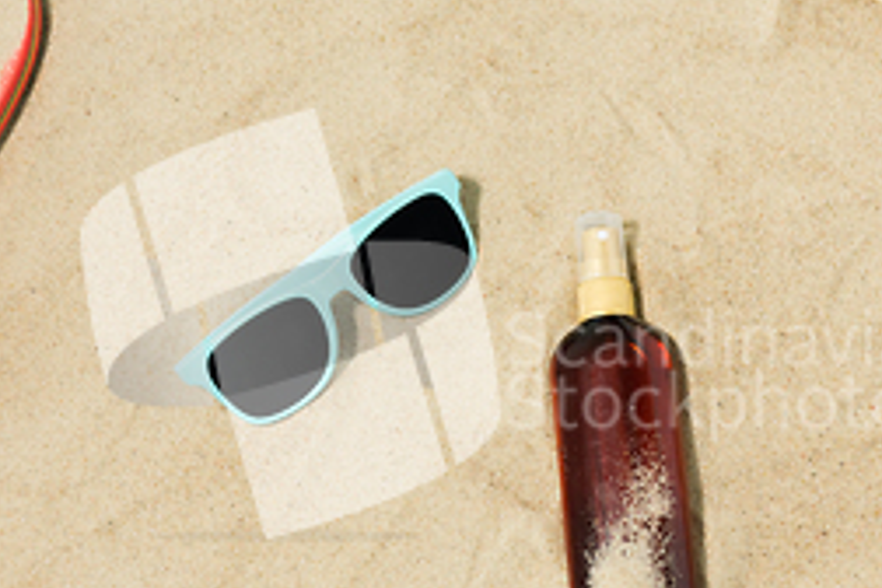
(1) Please work out how wide the sunglasses lens located at 414,257 is. Reply in plain English.
Solution: That'd be about 5.0 cm.
(2) How long is the bottle cap, as best you can tell? Reply in plain English.
Solution: 4.0 cm or so.
(3) The bottle cap located at 603,267 from the sunglasses lens located at 414,257, distance? Reply in plain English.
Solution: Just about 9.1 cm.
